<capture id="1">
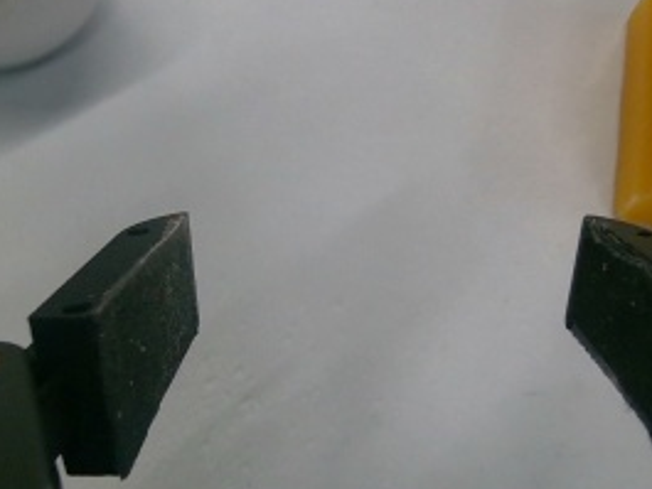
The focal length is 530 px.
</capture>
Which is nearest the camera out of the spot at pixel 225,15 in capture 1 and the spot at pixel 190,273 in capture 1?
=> The spot at pixel 190,273 in capture 1.
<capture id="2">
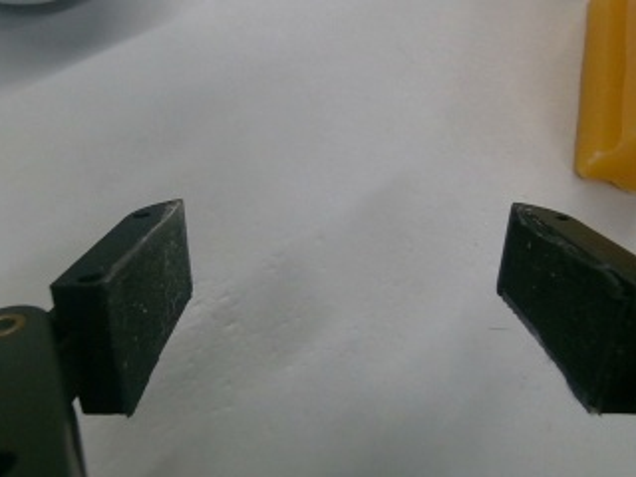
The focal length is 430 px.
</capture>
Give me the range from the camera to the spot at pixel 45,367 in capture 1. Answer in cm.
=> 7.2 centimeters.
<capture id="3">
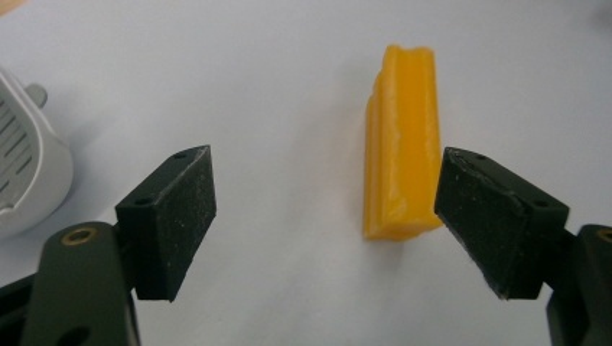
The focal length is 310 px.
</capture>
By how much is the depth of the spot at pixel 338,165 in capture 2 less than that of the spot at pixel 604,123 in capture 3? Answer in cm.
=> 8.0 centimeters.
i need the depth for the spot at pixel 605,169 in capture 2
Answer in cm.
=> 16.4 centimeters.
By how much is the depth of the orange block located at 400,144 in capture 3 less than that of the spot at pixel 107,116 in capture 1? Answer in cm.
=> 3.5 centimeters.
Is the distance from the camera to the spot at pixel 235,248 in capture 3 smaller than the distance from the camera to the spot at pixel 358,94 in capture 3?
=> Yes.
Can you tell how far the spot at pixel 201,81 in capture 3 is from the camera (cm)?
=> 25.9 centimeters.
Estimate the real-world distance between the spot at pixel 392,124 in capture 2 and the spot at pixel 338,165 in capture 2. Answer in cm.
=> 3.0 centimeters.
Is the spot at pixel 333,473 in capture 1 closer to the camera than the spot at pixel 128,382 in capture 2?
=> No.
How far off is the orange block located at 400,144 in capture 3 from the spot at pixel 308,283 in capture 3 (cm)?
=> 10.9 centimeters.
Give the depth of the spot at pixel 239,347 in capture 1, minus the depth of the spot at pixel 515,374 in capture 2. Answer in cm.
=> 2.6 centimeters.
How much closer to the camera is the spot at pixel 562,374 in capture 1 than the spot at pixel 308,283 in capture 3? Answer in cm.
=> 3.8 centimeters.
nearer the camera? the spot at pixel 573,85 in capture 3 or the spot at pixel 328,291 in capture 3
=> The spot at pixel 328,291 in capture 3.
